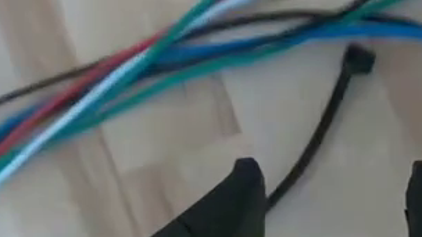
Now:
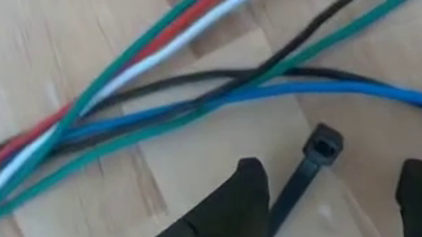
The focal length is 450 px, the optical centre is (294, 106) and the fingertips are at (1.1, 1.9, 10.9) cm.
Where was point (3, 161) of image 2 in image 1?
[97, 78]
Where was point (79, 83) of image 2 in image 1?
[173, 14]
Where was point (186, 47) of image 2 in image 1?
out of view
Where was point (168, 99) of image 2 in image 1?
[252, 33]
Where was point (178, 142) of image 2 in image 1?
[258, 71]
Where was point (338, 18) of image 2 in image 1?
out of view
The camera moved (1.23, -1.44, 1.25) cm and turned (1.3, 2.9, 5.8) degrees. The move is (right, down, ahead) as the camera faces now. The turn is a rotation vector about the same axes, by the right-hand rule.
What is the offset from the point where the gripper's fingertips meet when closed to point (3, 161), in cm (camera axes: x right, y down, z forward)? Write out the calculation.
Match in image 1: (97, 78)
Lens distortion: small
With the camera's turn undone = (97, 78) rotated by (-1.3, -2.9, -5.8) degrees = (68, 109)
Disparity in x = 68 - 3 = 65 px
Pixels from centre = 68 - 294 = -226 px
Depth = (focal length * move right - pixels from centre * move ahead) / disparity = (450 * 1.23 - (-226) * 1.25) / 65 = (553.5 - (-282.5)) / 65 = 836 / 65 = 12.9 cm
Right of the camera ≈ -8.5 cm
Down from the camera ≈ 1.6 cm
Offset = (right, down, depth) - fingertips = (-8.5, 1.6, 12.9) - (1.1, 1.9, 10.9) = (-9.6, -0.3, 2.0) cm
If I closed now, would that point be between the fingertips? no
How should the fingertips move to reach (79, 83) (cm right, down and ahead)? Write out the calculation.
Match in image 1: (173, 14)
Lens distortion: small
With the camera's turn undone = (173, 14) rotated by (-1.3, -2.9, -5.8) degrees = (140, 37)
Disparity in x = 140 - 79 = 61 px
Pixels from centre = 140 - 294 = -154 px
Depth = (focal length * move right - pixels from centre * move ahead) / disparity = (450 * 1.23 - (-154) * 1.25) / 61 = (553.5 - (-192.5)) / 61 = 746 / 61 = 12.2 cm
Right of the camera = (x - centre x) * depth / focal length = (79 - 294) * 12.2 / 450 = -5.8 cm
Down from the camera = (y - centre y) * depth / focal length = (83 - 106) * 12.2 / 450 = -0.6 cm
Offset = (right, down, depth) - fingertips = (-5.8, -0.6, 12.2) - (1.1, 1.9, 10.9) = (-6.9, -2.5, 1.3) cm
If I closed now, would that point be between the fingertips? no
